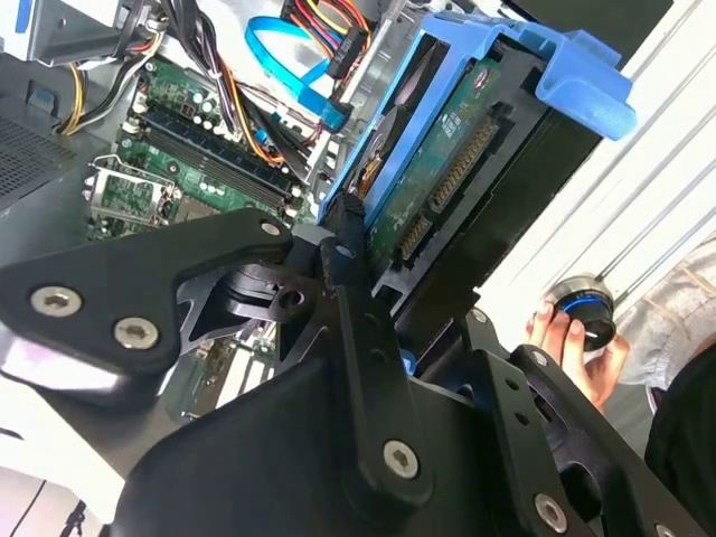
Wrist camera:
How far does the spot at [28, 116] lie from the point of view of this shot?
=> 37 centimeters
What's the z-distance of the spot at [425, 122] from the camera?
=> 13 centimeters
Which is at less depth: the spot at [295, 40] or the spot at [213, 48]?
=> The spot at [213, 48]
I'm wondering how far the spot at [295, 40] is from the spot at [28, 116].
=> 23 centimeters
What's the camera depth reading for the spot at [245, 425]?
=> 6 centimeters
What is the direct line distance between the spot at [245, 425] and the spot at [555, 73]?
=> 9 centimeters
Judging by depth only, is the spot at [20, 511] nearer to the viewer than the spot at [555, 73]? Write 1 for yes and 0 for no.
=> 0
